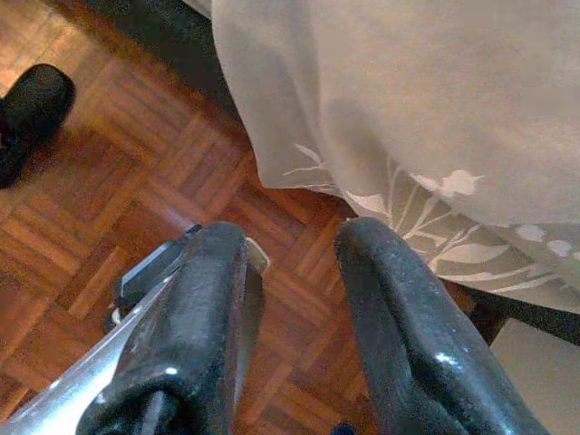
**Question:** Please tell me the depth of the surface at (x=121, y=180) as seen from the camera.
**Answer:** 0.668 m

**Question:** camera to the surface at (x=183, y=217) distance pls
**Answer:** 0.692 m

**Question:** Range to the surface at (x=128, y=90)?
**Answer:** 0.654 m

